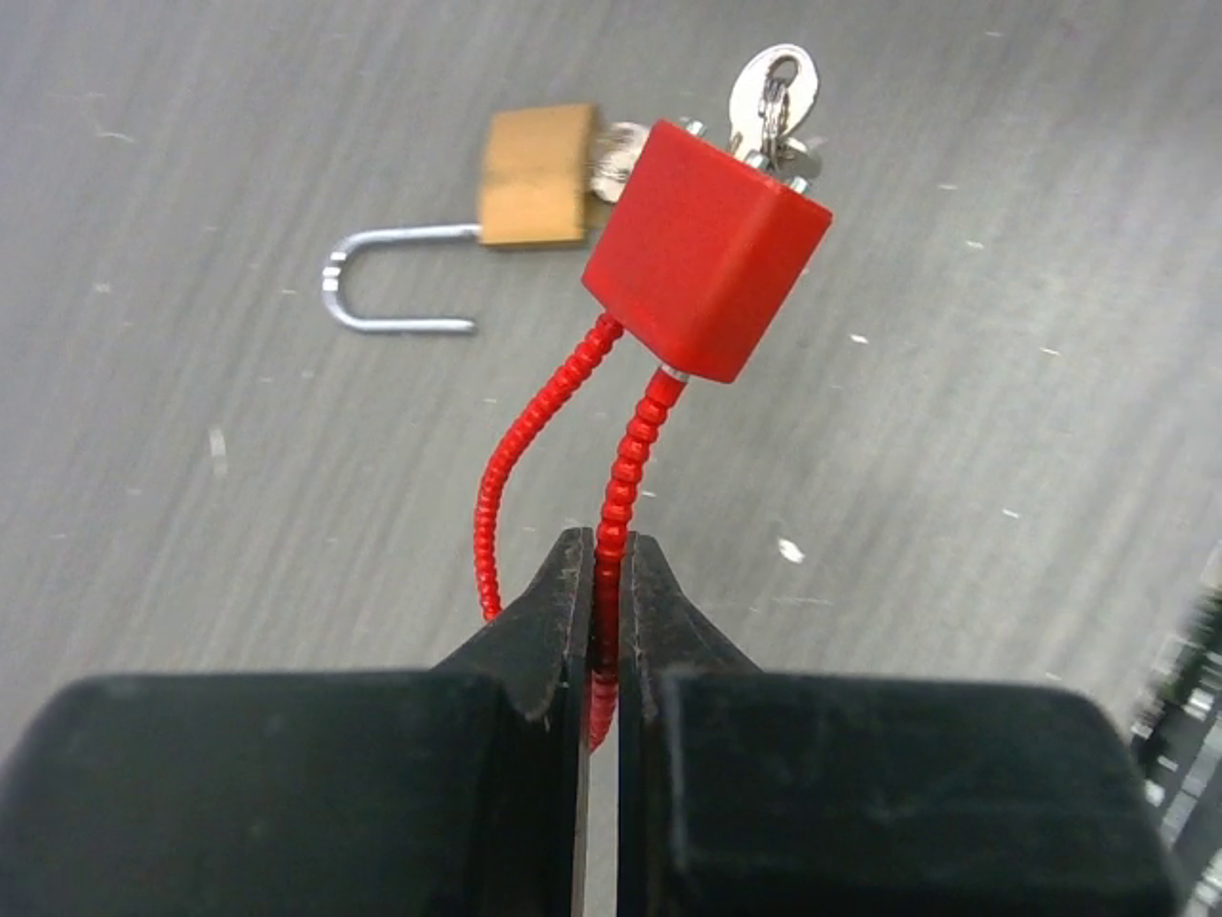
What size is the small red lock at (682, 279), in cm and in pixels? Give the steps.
Physical span: about 3.0 cm
Edges: (645, 344), (748, 165)
Apparent span = sqrt((748 - 645)^2 + (344 - 165)^2) = 207 px
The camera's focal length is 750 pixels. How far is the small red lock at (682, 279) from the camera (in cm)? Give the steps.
Distance = focal length * physical span / apparent span = 750 * 3.0 / 207 = 10.9 cm
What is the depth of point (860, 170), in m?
0.272
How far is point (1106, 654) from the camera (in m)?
0.233
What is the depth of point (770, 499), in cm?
27.2
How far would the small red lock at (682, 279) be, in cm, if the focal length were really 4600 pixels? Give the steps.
Distance = focal length * physical span / apparent span = 4600 * 3.0 / 207 = 66.7 cm
